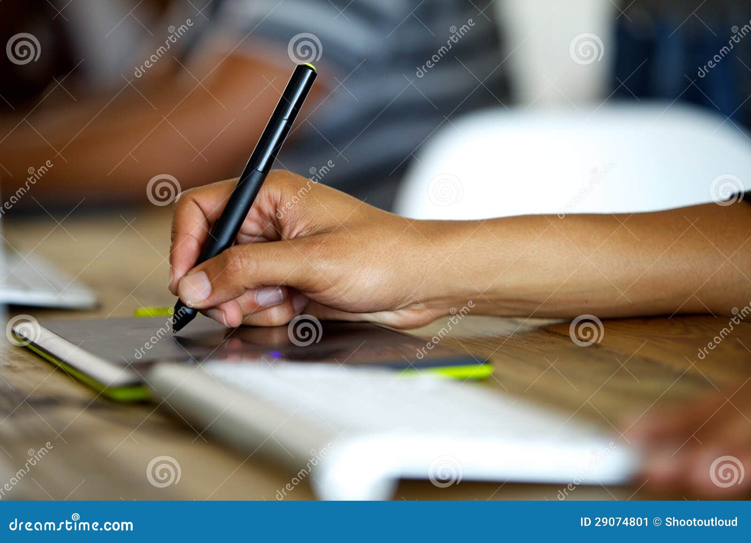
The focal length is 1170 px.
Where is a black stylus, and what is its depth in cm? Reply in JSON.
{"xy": [253, 176], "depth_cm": 56.5}
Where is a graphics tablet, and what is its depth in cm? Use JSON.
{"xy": [216, 341], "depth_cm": 53.5}
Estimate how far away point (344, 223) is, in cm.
59.1
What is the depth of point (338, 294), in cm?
57.5
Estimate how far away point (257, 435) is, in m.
0.41
